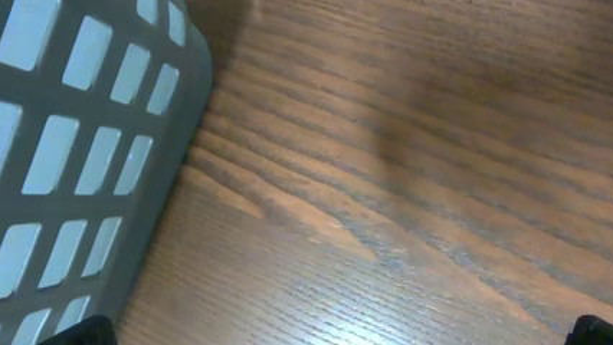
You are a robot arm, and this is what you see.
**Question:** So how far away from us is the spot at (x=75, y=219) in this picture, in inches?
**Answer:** 6.5 in

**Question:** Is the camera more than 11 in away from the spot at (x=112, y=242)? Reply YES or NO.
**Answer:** NO

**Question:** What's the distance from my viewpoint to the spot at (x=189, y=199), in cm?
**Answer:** 23.9 cm

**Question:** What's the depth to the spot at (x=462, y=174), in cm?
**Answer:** 20.2 cm

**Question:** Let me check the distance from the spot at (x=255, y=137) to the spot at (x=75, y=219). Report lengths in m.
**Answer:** 0.093 m

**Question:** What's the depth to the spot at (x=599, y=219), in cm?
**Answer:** 18.4 cm

